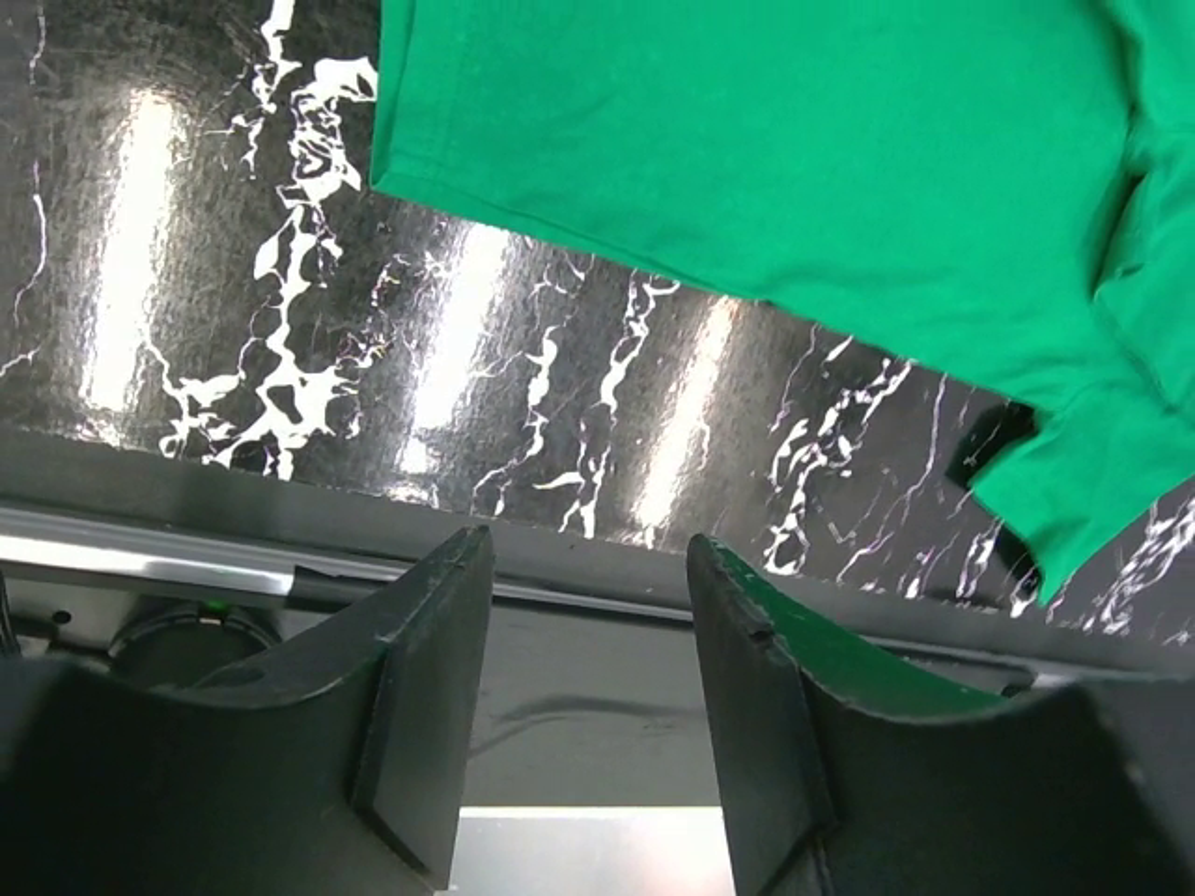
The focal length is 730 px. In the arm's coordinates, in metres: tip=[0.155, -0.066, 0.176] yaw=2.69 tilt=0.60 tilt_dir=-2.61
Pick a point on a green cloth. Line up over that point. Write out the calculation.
Green cloth: at (910, 172)
Going straight down, the gripper lands at: (449, 356)
Gap right in the image ~ 0.216 m
Gap up in the image ~ 0.073 m
Image right, in the arm's axes = (cos(yaw), sin(yaw)) = (cos(2.69), sin(2.69)) = (-0.900, 0.436)
Image up, in the arm's axes = (-sin(yaw), cos(yaw)) = (-0.436, -0.900)
Move = gap right * image right + gap up * image up = 0.216 * (-0.900, 0.436) + 0.073 * (-0.436, -0.900) = (-0.226, 0.028) m
Goal = tip + move = (0.155, -0.066) + (-0.226, 0.028) = (-0.071, -0.038) m
Distance to move = sqrt((-0.226)**2 + 0.028**2) = 0.228 m
Lined up before moving (within 0.02 m)? 0.228 >= 0.02, so no
